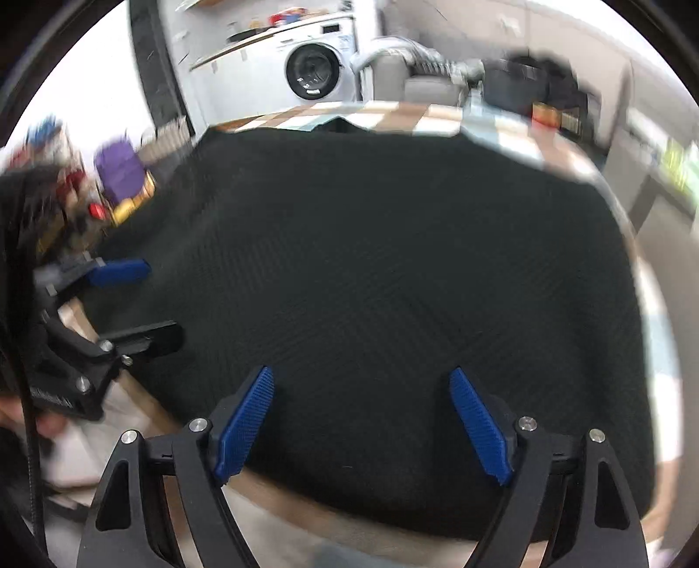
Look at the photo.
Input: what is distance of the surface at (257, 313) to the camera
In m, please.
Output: 0.138 metres
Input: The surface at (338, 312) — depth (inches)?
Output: 5.3 inches
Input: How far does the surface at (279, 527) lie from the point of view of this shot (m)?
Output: 0.083 metres
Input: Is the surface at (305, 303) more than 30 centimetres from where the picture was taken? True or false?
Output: false
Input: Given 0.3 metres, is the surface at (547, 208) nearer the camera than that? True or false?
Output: true
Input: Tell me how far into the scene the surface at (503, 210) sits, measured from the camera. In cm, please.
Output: 17.0 centimetres
